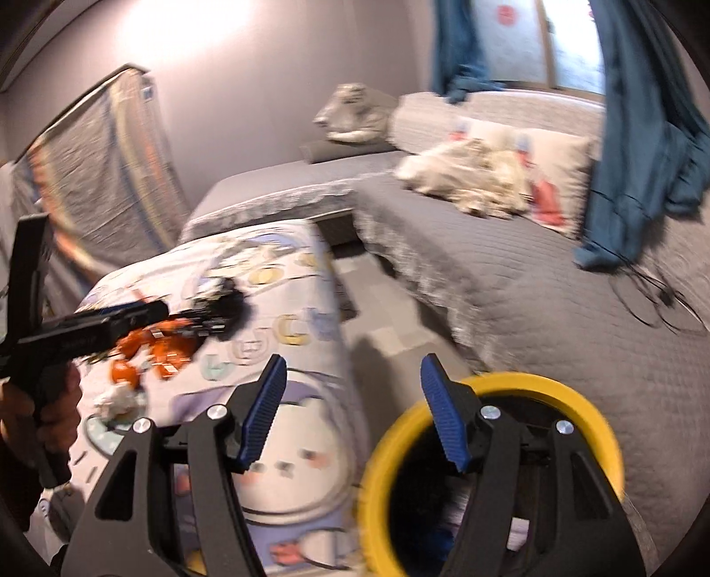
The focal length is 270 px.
I want to know how far the orange wrappers at (170, 350) is from the grey quilted bed at (554, 302). Measure in inches. Answer in JSON. Answer: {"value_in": 27.2}
Which is the more faraway one, the grey quilted bed at (554, 302) or the spot at (455, 66)? Answer in JSON. Answer: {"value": "spot at (455, 66)"}
need distance the spot at (536, 357) to the printed pillow at (554, 187)
Measure in inches. Answer in JSON. Answer: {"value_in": 24.7}
Calculate the distance from the spot at (364, 255) to the spot at (376, 437). Measure in inches. Answer in JSON. Answer: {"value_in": 40.4}
